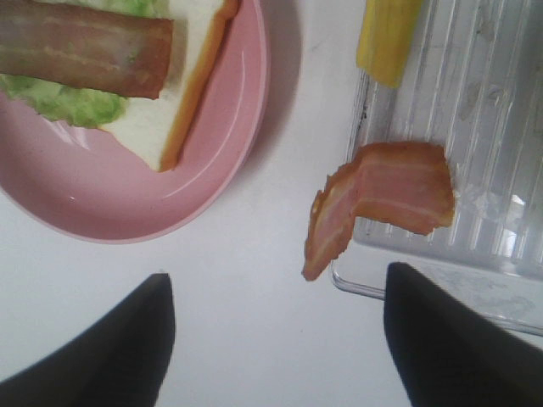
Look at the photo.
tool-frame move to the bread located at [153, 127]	Left 0.063 m; up 0.019 m; forward 0.134 m
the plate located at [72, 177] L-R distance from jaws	Left 0.127 m
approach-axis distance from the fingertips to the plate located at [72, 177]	0.164 m
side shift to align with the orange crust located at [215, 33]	Left 0.027 m
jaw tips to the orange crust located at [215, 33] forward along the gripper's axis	0.140 m
